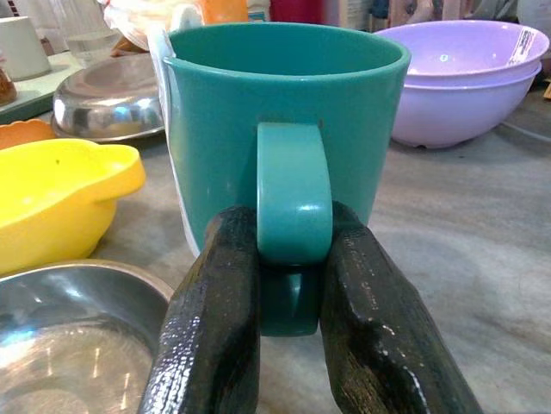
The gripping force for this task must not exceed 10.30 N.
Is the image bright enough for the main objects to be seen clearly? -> Yes, the scene is well lit and the main objects are clearly visible.
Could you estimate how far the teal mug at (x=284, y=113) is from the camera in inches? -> about 3.4 inches
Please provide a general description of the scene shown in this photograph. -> A teal mug is positioned with its handle between two dark gripper fingers, above a grey surface. Yellow and metal containers are visible on the left, and stacked purple bowls stand on the right. Various other items are partly visible in the background.
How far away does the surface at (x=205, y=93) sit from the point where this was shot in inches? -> about 3.5 inches
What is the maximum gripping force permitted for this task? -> The maximum permitted gripping force is 10.30 N.
